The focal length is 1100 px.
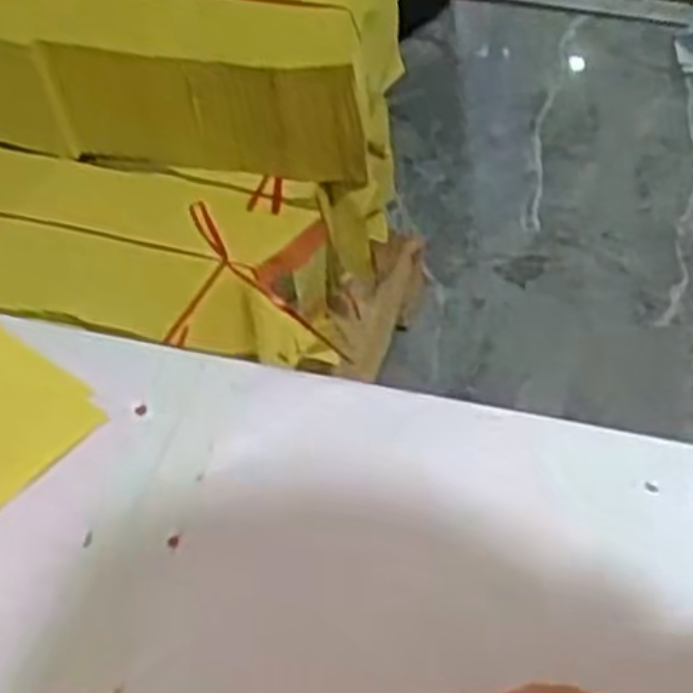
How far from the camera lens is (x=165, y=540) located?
0.48 metres

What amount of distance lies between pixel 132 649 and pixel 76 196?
3.083ft

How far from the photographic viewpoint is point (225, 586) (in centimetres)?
46.3

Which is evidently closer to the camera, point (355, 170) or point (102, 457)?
point (102, 457)

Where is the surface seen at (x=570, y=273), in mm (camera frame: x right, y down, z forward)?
(368, -120, 1792)

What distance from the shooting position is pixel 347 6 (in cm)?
124.9

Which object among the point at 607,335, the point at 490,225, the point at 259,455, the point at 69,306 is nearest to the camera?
the point at 259,455

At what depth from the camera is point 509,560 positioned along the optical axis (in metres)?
0.46

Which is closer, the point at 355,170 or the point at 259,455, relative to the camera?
the point at 259,455

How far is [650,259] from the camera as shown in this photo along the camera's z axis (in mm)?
1821

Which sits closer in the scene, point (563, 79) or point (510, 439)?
point (510, 439)

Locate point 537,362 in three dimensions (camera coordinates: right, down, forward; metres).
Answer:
(0.283, 0.023, 1.617)

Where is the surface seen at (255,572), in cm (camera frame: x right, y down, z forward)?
(-3.8, 9.5, 46.6)

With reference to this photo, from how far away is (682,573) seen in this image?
450 mm

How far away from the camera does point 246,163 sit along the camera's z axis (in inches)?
51.80

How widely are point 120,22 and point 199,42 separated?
8.9 cm

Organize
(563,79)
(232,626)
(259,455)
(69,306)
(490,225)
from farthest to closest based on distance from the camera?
(563,79) > (490,225) > (69,306) > (259,455) > (232,626)

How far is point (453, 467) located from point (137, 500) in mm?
139

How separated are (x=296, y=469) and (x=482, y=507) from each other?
0.276ft

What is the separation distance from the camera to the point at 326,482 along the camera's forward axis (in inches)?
19.29

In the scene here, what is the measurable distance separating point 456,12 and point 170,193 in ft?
3.78

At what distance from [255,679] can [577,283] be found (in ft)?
4.65

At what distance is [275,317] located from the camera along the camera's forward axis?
1.19 m
